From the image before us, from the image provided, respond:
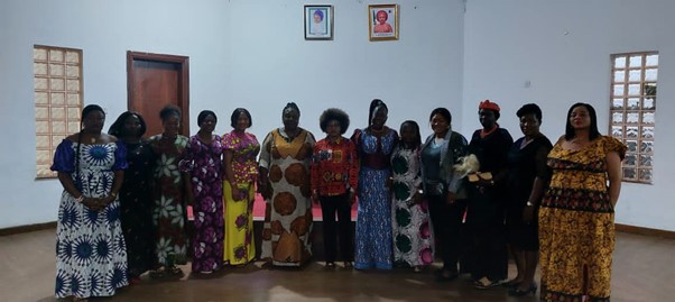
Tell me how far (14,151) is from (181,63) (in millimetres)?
2157

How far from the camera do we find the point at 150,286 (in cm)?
377

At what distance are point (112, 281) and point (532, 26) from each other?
549 cm

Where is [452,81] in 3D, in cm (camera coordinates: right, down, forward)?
(158, -95, 692)

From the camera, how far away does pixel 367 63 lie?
687 centimetres

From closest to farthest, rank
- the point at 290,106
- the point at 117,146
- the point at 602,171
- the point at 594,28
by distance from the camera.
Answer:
the point at 602,171
the point at 117,146
the point at 290,106
the point at 594,28

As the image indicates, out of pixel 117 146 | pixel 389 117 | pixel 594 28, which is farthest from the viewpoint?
pixel 389 117

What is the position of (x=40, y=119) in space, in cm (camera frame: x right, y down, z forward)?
(-328, -35, 558)

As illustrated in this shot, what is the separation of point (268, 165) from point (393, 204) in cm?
108

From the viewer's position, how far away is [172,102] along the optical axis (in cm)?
656

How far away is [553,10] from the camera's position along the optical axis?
615 centimetres

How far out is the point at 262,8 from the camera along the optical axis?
6.91 m

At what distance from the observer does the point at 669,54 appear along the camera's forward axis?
213 inches

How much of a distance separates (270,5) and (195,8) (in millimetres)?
994

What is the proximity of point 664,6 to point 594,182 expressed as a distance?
3.65m

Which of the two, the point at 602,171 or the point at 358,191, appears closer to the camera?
the point at 602,171

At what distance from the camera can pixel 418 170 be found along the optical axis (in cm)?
401

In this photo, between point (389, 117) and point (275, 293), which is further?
point (389, 117)

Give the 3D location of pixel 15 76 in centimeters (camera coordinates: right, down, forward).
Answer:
(-339, -78, 530)

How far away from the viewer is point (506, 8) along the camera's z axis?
6.54 metres

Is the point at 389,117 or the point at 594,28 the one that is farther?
the point at 389,117

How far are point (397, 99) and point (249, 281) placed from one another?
3.75m

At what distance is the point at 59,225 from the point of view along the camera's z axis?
337cm
